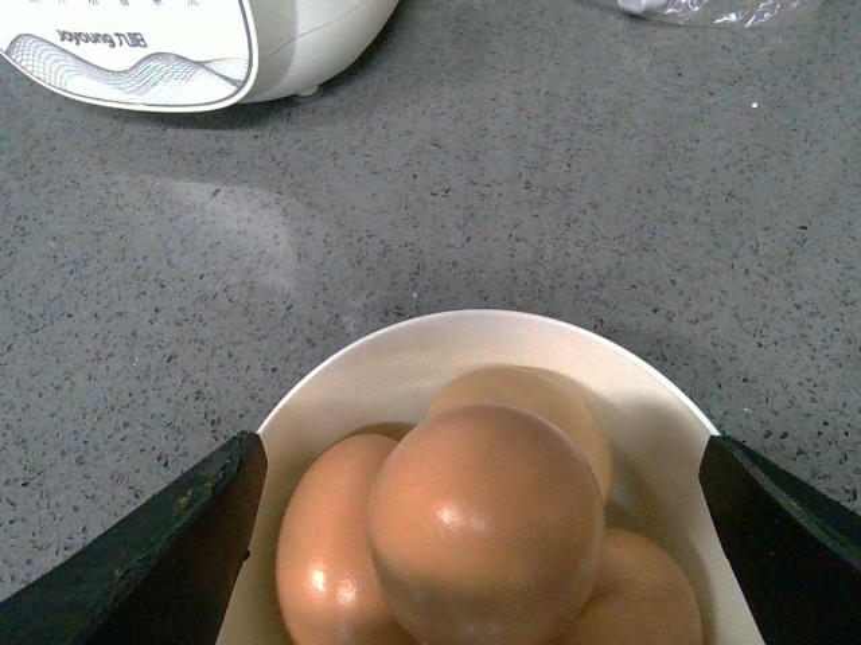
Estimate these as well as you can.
Question: Operator check: the white bowl @ (386, 376) left or right of TCP?
Answer: left

Question: What is the projected distance from the fingertips to the white bowl @ (386, 376) along the approach direction, in inches?
Answer: 1.7

